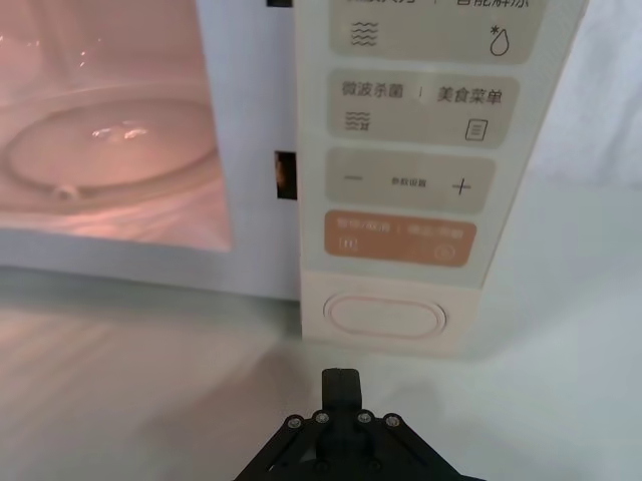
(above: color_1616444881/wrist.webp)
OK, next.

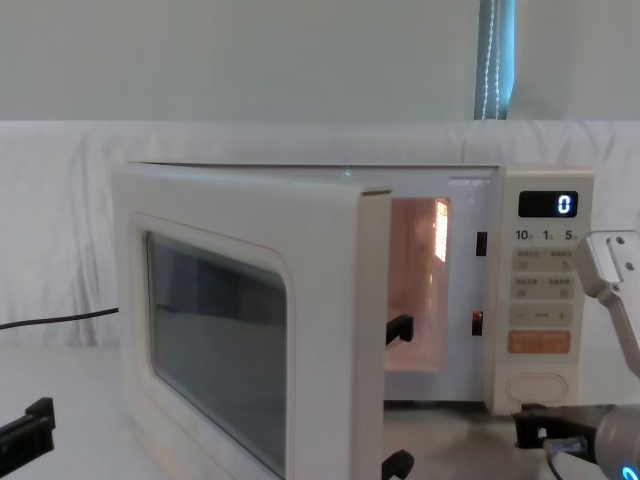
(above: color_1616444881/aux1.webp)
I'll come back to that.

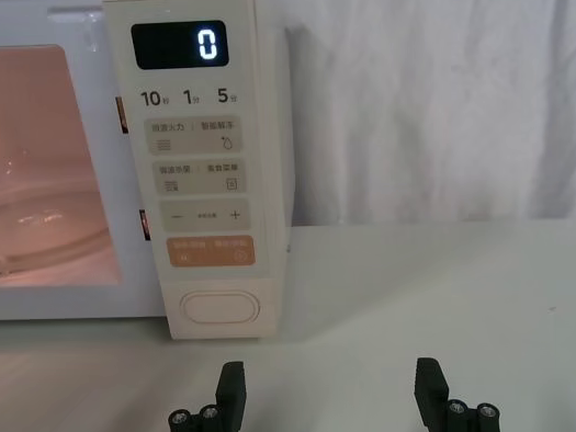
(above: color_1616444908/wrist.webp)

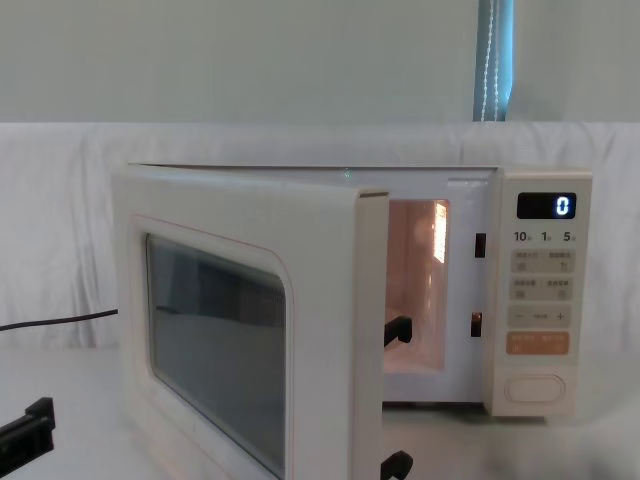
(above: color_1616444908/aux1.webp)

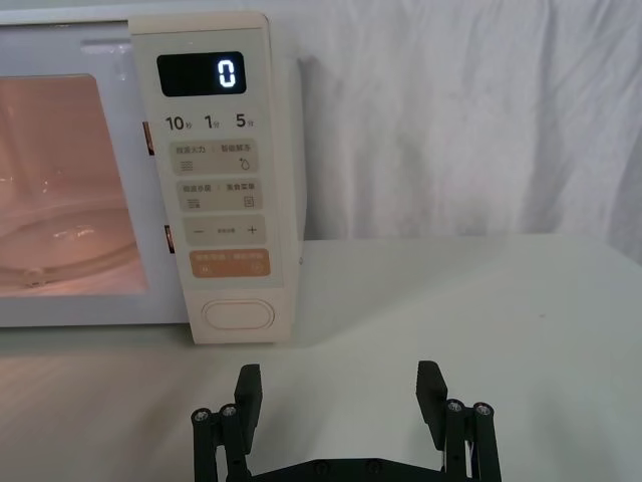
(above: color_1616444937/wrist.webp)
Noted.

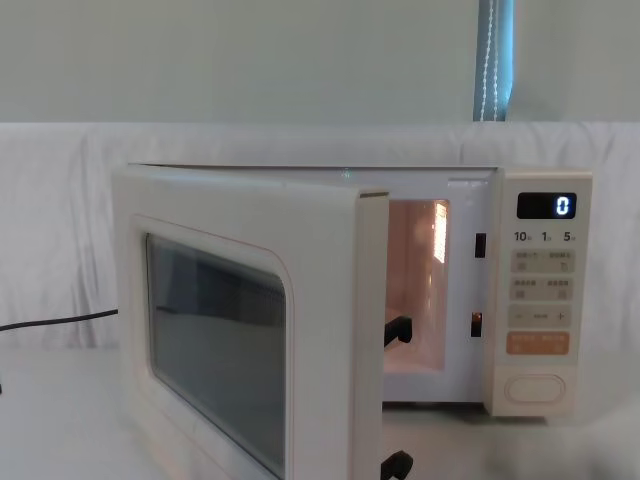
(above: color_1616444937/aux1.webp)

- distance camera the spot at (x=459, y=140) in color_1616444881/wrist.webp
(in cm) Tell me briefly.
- I'd say 12.9 cm.
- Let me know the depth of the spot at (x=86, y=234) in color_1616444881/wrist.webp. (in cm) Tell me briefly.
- About 22.3 cm from the camera.
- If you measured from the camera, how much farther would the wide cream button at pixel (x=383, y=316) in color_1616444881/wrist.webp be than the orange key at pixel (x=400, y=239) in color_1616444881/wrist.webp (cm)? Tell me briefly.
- Something like 2.9 cm.
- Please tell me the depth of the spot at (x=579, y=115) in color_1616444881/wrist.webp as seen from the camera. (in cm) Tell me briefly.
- Estimated at 40.9 cm.
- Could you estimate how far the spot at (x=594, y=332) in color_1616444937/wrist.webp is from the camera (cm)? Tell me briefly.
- The depth is 34.3 cm.
